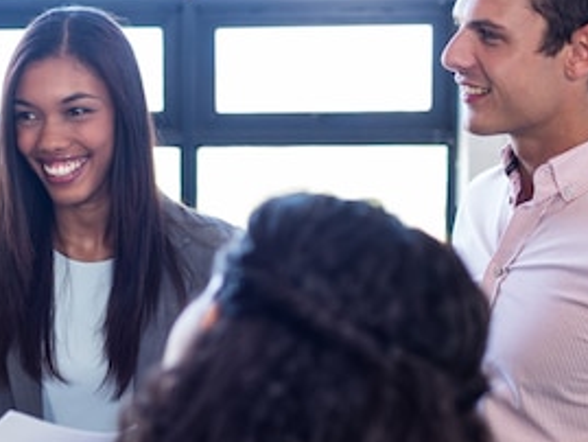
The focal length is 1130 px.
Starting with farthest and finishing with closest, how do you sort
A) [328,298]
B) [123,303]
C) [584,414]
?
[123,303] > [584,414] > [328,298]

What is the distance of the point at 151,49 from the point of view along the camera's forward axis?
131 inches

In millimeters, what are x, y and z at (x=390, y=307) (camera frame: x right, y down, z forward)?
(60, 55, 723)

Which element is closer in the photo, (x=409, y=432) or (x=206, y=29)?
(x=409, y=432)

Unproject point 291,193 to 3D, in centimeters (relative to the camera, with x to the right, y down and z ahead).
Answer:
(0, -2, 79)

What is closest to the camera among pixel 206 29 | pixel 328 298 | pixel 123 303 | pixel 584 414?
pixel 328 298

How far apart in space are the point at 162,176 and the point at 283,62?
1.58ft

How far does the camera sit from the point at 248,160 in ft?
11.1

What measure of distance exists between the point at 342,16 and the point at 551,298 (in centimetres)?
197

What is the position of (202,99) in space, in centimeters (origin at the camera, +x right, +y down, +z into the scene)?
(-27, -36, 334)

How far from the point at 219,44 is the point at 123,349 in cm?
181

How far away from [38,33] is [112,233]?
0.33 meters

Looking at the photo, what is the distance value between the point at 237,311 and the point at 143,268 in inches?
39.5

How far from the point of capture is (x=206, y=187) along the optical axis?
3376 mm

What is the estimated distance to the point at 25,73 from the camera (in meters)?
1.74

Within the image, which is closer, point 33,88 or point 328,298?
point 328,298

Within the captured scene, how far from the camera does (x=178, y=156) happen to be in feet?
11.0

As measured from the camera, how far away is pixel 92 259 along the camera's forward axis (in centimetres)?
177

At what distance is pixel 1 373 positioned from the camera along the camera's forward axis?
166 cm

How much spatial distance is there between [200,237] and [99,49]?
337 millimetres

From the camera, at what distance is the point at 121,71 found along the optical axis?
5.80ft

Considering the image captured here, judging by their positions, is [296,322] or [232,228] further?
[232,228]

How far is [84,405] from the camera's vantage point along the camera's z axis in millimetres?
1673
